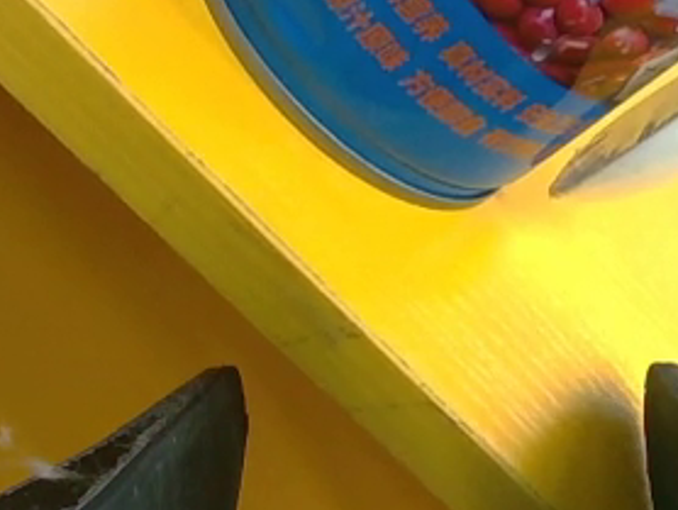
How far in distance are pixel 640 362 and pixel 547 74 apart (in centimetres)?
6.6

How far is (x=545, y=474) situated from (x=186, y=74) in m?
0.072

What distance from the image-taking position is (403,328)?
4.98 inches

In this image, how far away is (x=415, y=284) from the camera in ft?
0.436

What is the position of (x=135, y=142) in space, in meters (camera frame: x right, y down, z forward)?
(-0.024, -0.013, 0.117)

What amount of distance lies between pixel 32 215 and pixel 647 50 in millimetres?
227

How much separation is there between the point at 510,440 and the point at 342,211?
0.039m

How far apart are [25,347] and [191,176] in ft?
0.599

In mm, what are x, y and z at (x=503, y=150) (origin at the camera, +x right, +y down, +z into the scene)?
(24, -15, 134)

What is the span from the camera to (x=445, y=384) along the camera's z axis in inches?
4.95

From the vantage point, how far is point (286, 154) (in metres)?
0.129

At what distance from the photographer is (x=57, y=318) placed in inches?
11.52

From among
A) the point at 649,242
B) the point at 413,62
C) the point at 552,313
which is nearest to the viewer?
the point at 413,62

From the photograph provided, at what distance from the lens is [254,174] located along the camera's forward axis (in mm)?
122

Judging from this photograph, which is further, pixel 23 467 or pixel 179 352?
pixel 179 352

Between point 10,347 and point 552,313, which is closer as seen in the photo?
point 552,313

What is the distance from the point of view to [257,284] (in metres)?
0.122

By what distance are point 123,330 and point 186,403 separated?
7.33 inches

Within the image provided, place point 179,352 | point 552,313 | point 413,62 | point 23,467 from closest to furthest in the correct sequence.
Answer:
point 413,62
point 552,313
point 23,467
point 179,352

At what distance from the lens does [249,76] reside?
0.131 m

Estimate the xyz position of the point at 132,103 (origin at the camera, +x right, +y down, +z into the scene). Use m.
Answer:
(-0.024, -0.018, 0.114)

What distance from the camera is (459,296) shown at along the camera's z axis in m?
0.138
